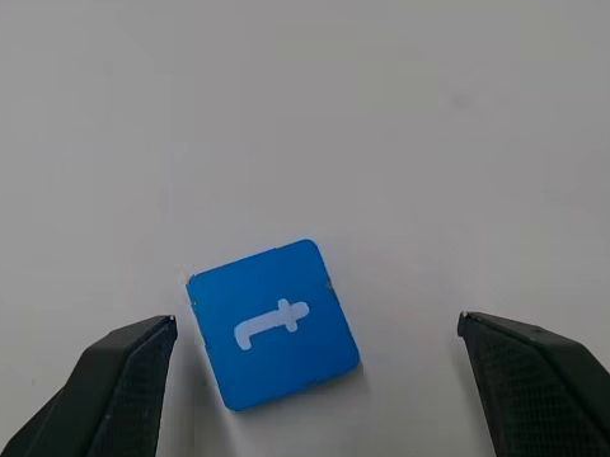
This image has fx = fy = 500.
- I need the width of the blue tile at column 272, row 324. I need it in millimetres. Number only.
= 28
- depth from camera for the blue tile at column 272, row 324
I need it in millimetres. Number only.
= 101
